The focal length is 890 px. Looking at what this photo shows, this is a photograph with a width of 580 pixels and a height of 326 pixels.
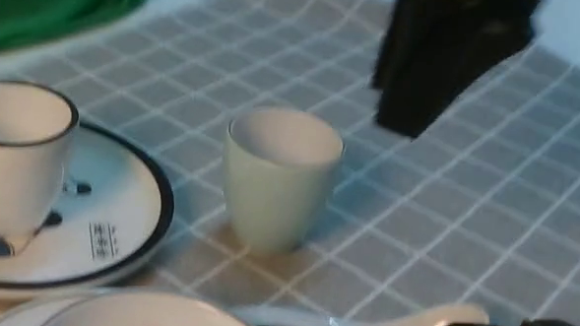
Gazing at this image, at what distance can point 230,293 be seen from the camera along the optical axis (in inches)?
20.94

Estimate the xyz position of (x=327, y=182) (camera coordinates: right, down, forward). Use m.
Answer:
(0.022, 0.012, 0.545)

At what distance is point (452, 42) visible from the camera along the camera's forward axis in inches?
15.37

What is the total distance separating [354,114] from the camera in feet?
2.482

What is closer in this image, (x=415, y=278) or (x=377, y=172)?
(x=415, y=278)

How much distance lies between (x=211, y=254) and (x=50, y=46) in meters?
0.301

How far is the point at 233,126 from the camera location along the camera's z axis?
55.3cm

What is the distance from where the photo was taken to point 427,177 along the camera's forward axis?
0.692m

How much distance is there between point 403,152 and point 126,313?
33.9 centimetres

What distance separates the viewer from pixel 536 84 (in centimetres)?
87.0

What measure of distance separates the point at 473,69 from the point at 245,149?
0.671 ft

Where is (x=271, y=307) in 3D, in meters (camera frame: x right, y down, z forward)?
(-0.011, 0.082, 0.505)

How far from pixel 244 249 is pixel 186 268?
0.147 ft

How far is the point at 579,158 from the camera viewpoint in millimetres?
763

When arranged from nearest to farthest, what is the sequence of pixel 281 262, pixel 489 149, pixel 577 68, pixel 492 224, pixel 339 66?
pixel 281 262
pixel 492 224
pixel 489 149
pixel 339 66
pixel 577 68

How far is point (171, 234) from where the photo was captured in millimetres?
571

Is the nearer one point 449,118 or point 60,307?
point 60,307

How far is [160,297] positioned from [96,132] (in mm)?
207

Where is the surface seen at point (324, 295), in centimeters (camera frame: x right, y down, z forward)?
(2.1, 8.1, 55.0)

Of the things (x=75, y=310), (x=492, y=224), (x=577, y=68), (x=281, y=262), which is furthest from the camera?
(x=577, y=68)

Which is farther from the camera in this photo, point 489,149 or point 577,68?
point 577,68

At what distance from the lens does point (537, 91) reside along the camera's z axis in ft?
2.812

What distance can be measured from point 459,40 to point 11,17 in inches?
18.97
